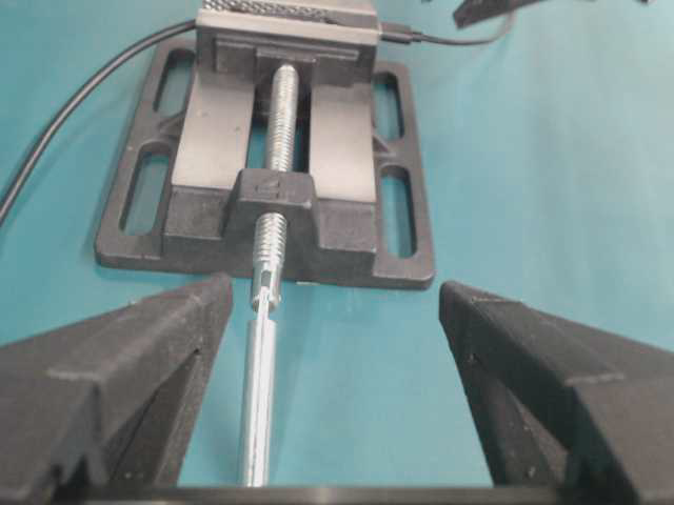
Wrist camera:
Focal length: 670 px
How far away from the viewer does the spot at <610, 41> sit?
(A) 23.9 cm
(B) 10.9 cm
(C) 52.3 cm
C
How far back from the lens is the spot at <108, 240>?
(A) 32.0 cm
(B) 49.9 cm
A
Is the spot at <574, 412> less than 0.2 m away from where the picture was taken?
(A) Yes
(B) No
A
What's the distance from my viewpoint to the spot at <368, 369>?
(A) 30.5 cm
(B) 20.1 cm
A
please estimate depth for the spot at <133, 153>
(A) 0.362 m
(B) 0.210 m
A
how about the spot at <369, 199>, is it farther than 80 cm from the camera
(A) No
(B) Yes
A
